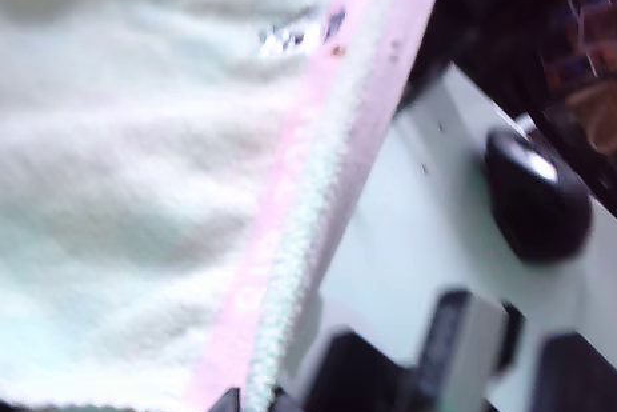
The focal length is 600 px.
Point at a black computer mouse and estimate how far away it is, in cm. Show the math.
Location: (539, 196)
Edge pixels: (529, 141), (551, 262)
Span in the image = sqrt((551 - 529)**2 + (262 - 141)**2) = 123 px
Actual span ~ 9.9 cm
Depth = focal length * actual span / span in the image = 600 * 9.9 / 123 = 48.3 cm
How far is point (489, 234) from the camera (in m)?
0.47
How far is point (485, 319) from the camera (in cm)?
27.5
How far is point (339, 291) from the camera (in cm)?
38.5
